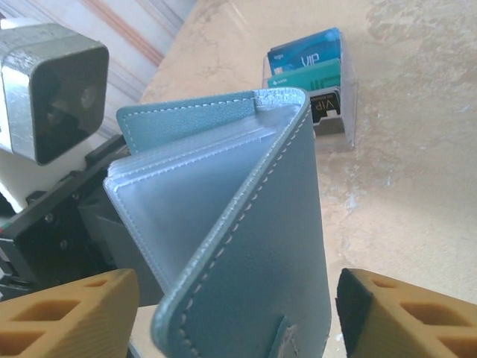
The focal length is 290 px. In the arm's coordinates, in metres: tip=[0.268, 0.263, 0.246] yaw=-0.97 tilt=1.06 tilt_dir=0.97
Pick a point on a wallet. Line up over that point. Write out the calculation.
Wallet: pixel (214, 197)
Going straight down, the gripper lands at: (378, 315)
Gap right in the image ~ 0.001 m
Gap up in the image ~ 0.024 m
Image right, in the arm's axes = (cos(yaw), sin(yaw)) = (cos(-0.97), sin(-0.97)) = (0.565, -0.825)
Image up, in the arm's axes = (-sin(yaw), cos(yaw)) = (0.825, 0.565)
Move = gap right * image right + gap up * image up = 0.001 * (0.565, -0.825) + 0.024 * (0.825, 0.565) = (0.020, 0.013) m
Goal = tip + move = (0.268, 0.263) + (0.020, 0.013) = (0.288, 0.276) m
Distance to move = sqrt(0.020**2 + 0.013**2) = 0.024 m
Lined up already (within 0.02 m)? 0.024 >= 0.02, so no
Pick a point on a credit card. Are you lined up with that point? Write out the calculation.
Credit card: pixel (315, 48)
Going straight down, the gripper lands at: (378, 315)
Gap right in the image ~ 0.001 m
Gap up in the image ~ 0.278 m
Image right, in the arm's axes = (cos(yaw), sin(yaw)) = (cos(-0.97), sin(-0.97)) = (0.565, -0.825)
Image up, in the arm's axes = (-sin(yaw), cos(yaw)) = (0.825, 0.565)
Move = gap right * image right + gap up * image up = 0.001 * (0.565, -0.825) + 0.278 * (0.825, 0.565) = (0.230, 0.156) m
Goal = tip + move = (0.268, 0.263) + (0.230, 0.156) = (0.498, 0.419) m
Distance to move = sqrt(0.230**2 + 0.156**2) = 0.278 m
Lined up (within 0.02 m)? 0.278 >= 0.02, so no
